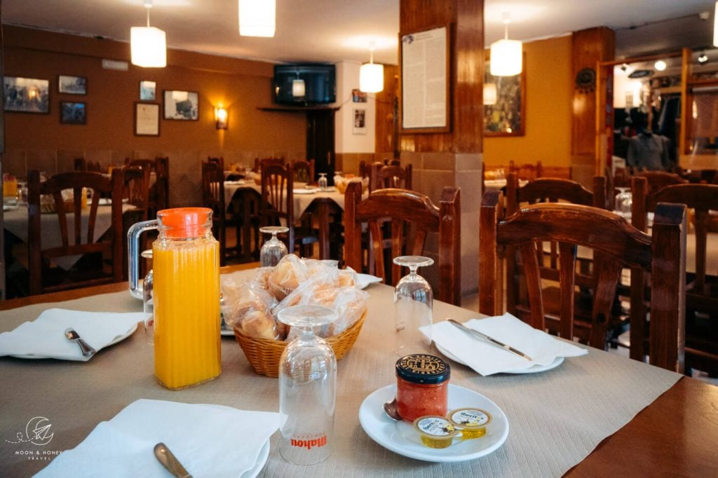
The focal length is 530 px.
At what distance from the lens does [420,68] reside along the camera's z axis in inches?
168

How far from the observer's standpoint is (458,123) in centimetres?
408

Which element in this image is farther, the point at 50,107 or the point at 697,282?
the point at 50,107

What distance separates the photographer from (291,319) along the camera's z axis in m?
0.65

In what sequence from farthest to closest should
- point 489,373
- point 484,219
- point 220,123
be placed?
point 220,123 → point 484,219 → point 489,373

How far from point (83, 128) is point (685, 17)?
8.33 meters

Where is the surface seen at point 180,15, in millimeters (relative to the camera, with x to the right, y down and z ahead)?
(-2167, -2712, 6449)

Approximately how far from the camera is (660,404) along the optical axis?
76 centimetres

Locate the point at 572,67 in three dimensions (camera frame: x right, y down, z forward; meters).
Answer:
(2.95, -2.37, 7.33)

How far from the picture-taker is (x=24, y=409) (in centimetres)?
75

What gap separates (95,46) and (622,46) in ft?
25.2

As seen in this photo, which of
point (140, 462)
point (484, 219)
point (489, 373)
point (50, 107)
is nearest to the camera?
point (140, 462)

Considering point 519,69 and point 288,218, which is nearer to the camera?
point 288,218

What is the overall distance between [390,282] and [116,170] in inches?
67.1

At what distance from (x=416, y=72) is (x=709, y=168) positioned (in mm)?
4676

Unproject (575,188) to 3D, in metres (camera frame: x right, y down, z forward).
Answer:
(0.94, -0.22, 2.31)

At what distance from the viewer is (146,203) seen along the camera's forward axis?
3.44 metres

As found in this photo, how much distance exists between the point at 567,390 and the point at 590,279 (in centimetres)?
147

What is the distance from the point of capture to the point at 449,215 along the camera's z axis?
1.47 meters

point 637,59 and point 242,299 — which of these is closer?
point 242,299

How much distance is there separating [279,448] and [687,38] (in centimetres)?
866

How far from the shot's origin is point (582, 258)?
2.39 meters

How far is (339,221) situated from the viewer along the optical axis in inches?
186
